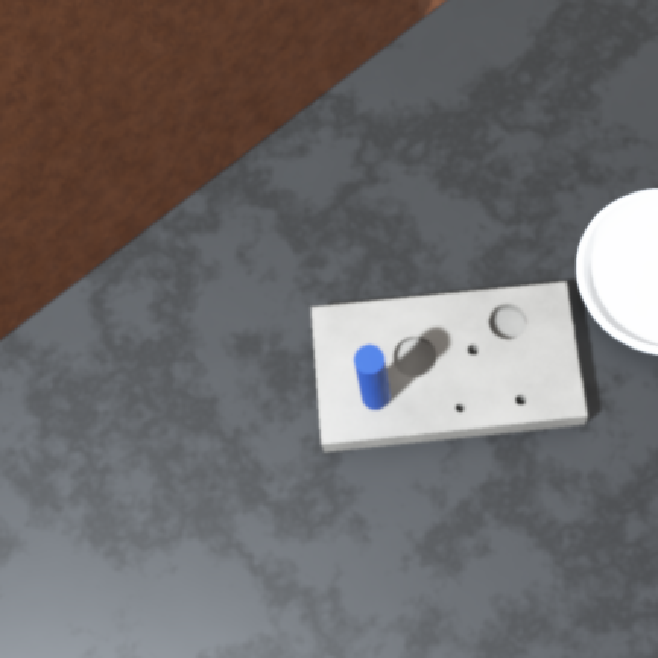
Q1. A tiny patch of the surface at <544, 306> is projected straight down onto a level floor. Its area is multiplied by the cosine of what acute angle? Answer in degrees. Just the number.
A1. 0

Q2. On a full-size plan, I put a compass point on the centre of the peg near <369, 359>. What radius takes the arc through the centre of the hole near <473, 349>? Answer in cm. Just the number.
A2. 5.4

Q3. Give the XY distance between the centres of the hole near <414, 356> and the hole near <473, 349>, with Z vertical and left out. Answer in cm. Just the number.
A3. 3.0

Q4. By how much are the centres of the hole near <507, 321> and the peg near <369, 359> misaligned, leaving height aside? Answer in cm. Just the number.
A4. 7.7

